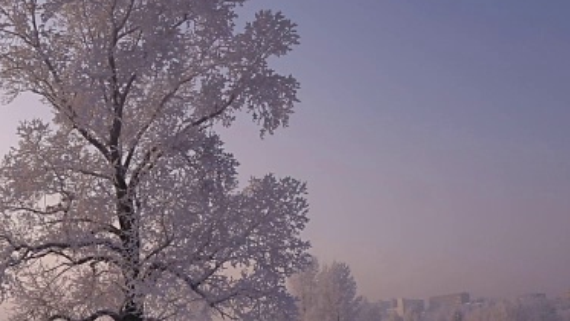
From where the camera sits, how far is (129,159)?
866 inches

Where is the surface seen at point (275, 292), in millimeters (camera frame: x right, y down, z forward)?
(-287, 4034, 20745)

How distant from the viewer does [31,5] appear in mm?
22052

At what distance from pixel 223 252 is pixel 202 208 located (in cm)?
145

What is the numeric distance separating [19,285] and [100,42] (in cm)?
808

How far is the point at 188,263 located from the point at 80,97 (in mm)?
5973

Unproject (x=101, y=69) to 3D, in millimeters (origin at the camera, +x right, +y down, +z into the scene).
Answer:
(-5642, -2795, 20783)

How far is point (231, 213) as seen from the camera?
20.2 m

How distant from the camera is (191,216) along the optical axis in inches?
768

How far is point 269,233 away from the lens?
2065 cm

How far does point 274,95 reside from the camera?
73.7ft

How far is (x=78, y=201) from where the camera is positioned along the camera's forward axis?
2057cm

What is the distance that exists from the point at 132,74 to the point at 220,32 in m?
3.32

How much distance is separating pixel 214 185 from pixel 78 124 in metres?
4.69

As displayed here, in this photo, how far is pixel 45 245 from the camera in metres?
21.0

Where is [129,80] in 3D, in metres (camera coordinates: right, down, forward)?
(-5.07, -2.61, 21.99)

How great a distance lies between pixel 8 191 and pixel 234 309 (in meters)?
7.81

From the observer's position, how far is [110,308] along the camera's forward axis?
71.8 ft
